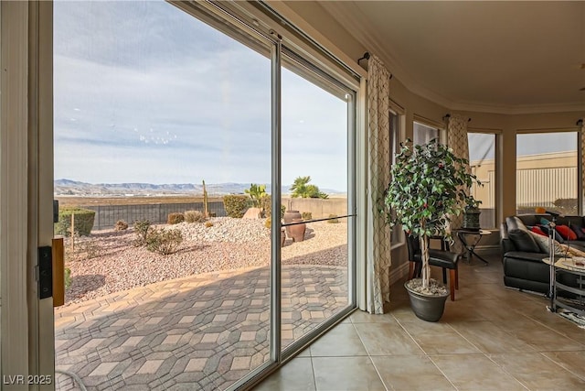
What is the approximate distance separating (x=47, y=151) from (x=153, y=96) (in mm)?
553

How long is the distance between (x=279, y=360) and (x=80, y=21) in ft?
7.62

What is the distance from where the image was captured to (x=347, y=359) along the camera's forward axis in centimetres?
213

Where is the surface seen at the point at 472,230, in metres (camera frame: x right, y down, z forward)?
(3.26, 0.63, 4.89)

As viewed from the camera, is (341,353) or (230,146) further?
(341,353)

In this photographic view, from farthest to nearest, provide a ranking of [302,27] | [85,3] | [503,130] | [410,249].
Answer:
[503,130]
[410,249]
[302,27]
[85,3]

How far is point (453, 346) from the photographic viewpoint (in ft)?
7.55

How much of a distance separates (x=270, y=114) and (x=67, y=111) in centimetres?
123

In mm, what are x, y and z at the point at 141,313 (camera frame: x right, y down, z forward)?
(-776, 605, 1383)

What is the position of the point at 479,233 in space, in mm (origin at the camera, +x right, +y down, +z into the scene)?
(3309, 663, 4770)

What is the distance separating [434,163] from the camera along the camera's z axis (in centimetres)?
266

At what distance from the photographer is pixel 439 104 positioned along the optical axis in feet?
16.9

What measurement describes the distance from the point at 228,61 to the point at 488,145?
6176 millimetres

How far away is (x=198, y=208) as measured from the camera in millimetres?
1596

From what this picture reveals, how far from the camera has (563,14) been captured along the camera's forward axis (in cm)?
270

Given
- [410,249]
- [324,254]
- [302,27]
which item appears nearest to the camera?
[302,27]

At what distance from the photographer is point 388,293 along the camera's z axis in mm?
3188

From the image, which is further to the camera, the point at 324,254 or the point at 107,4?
the point at 324,254

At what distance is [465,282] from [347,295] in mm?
2122

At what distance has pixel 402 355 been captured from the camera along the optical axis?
217 centimetres

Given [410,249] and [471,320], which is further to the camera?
[410,249]

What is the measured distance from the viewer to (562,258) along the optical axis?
3.17 m

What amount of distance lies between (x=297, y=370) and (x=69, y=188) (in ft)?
6.13
